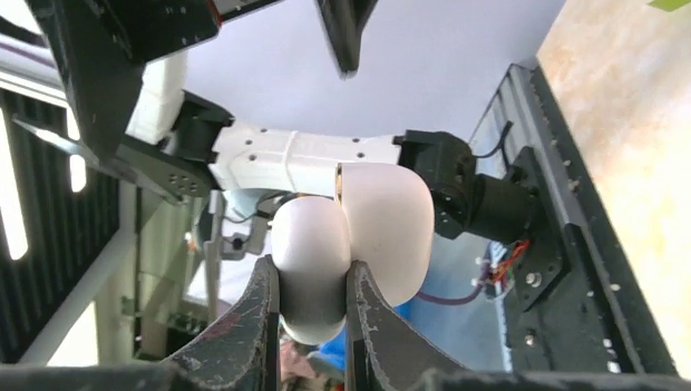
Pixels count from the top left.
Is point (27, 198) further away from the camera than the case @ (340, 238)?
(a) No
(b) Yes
(b)
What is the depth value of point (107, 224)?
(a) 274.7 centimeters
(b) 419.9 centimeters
(b)
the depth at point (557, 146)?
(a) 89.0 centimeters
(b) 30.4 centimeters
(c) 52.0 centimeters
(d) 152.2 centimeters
(c)
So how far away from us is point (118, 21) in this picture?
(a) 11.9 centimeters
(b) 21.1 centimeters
(b)
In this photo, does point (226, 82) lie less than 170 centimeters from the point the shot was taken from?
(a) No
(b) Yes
(b)
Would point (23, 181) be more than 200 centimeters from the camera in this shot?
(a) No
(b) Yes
(b)
